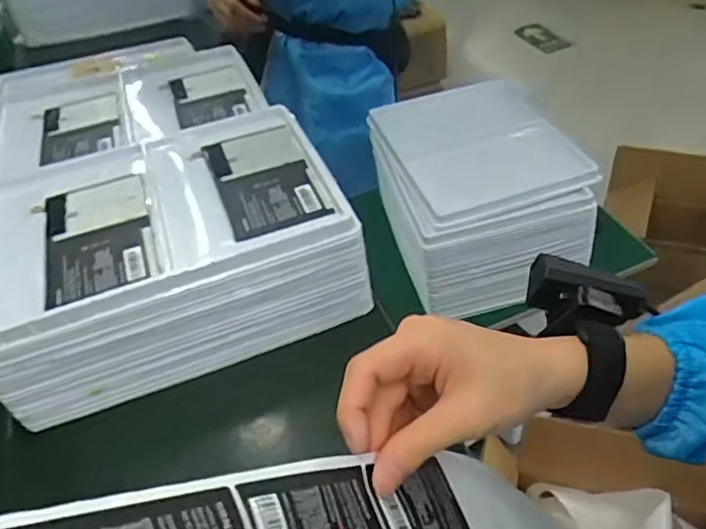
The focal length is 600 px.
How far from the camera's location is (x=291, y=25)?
1132 mm

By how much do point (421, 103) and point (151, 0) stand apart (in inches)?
21.20

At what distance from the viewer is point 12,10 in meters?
1.139

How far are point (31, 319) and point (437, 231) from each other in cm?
46.6

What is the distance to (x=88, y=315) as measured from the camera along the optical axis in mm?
485

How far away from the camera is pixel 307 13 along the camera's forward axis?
3.588 ft

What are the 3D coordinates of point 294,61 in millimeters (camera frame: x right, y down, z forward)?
(-103, -362, 1086)

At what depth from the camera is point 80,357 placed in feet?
1.647

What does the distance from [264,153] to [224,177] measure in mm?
49

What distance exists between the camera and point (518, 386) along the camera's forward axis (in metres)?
0.317

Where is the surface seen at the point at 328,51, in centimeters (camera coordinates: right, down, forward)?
(-4.2, -38.6, 110.1)

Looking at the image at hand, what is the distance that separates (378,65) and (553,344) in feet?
2.807

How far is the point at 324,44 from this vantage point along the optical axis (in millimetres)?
1100

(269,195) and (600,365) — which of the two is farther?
(269,195)

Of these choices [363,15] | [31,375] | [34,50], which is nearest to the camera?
[31,375]

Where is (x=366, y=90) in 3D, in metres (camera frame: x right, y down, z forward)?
(0.026, -0.313, 1.082)

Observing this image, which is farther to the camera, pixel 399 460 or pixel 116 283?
pixel 116 283

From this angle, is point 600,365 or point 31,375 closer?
point 600,365

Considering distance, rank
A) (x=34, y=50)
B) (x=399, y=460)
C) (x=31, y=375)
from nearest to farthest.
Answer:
(x=399, y=460) → (x=31, y=375) → (x=34, y=50)

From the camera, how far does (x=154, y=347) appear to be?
0.525 m

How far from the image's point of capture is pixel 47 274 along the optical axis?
1.707 ft

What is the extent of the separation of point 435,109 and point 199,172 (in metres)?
0.558

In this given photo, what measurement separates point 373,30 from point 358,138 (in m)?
0.190
